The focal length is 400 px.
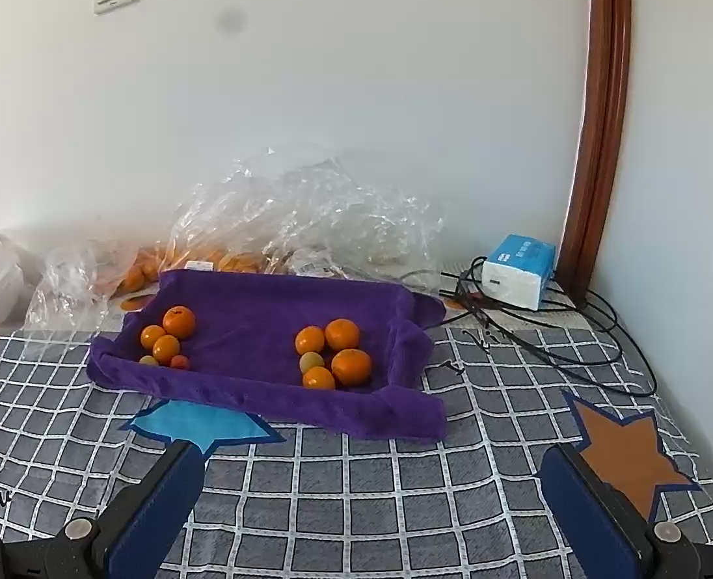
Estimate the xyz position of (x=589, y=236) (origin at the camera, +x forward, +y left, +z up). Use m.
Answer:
(0.621, -0.410, 0.103)

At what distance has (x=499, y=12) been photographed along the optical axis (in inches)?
19.36

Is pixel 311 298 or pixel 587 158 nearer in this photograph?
pixel 311 298

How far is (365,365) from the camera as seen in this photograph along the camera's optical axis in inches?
15.53

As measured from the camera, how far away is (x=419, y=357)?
411mm

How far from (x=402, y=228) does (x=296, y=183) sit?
177mm

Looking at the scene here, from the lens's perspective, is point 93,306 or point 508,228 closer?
point 93,306

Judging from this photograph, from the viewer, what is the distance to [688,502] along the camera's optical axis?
0.796ft

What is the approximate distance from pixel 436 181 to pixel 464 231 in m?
0.102

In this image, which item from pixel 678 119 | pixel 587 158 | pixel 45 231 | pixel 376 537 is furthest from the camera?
pixel 45 231

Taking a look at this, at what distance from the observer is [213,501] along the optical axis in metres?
0.279

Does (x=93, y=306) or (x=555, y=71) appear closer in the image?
(x=93, y=306)

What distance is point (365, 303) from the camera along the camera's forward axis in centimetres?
51.6

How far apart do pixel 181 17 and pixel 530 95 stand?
0.572 m

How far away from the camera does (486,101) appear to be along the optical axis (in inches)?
22.31

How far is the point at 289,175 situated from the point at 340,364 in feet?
1.118

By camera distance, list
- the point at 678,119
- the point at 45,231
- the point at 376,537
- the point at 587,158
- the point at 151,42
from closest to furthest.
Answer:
the point at 376,537 → the point at 678,119 → the point at 151,42 → the point at 587,158 → the point at 45,231

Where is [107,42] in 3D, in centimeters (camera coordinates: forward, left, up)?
(48.5, 42.2, 43.1)

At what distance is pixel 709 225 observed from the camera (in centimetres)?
34.6

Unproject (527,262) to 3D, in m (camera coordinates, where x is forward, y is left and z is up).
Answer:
(0.540, -0.245, 0.043)

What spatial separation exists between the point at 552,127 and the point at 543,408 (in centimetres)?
47.4

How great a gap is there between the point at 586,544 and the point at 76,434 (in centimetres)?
44.1

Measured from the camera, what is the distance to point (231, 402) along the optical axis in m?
0.369
